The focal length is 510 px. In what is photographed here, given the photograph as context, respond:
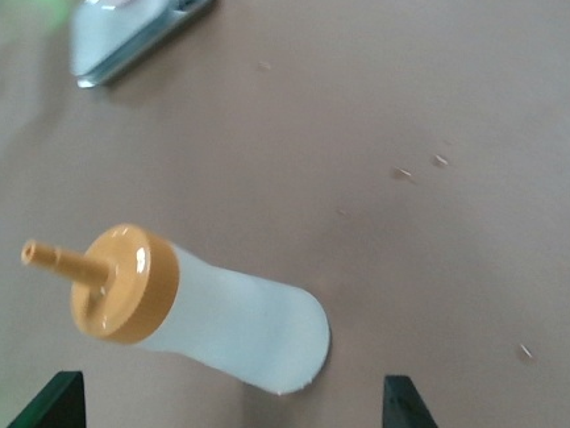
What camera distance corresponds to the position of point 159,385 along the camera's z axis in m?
0.403

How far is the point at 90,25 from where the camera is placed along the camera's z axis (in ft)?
2.024

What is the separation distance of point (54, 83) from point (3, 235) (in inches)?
8.77

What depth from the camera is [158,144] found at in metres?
0.515

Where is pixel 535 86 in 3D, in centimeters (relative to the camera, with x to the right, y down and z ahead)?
(16.0, -8.2, 32.6)

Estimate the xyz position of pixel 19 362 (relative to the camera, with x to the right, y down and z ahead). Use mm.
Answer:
(-269, 151, 510)

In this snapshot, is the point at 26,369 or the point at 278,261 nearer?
the point at 278,261

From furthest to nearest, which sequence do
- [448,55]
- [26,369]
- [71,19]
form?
[71,19] → [26,369] → [448,55]

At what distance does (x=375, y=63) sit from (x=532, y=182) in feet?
0.517

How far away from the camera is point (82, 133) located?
1.986ft

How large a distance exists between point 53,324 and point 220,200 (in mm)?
222

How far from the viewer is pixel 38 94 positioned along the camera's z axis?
710 mm

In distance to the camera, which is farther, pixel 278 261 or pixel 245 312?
pixel 278 261

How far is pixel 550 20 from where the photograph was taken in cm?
33.6

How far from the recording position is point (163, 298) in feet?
0.727

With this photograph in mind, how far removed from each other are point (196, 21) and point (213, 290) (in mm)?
404

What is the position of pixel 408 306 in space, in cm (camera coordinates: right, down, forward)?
(7.7, 5.7, 31.9)

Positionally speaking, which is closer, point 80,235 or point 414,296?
point 414,296

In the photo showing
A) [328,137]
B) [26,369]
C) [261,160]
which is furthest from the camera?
[26,369]

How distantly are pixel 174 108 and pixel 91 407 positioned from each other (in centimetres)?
29.3

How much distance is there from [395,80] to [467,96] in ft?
0.193

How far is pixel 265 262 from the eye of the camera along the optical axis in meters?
0.390

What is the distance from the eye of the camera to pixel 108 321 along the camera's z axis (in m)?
0.219
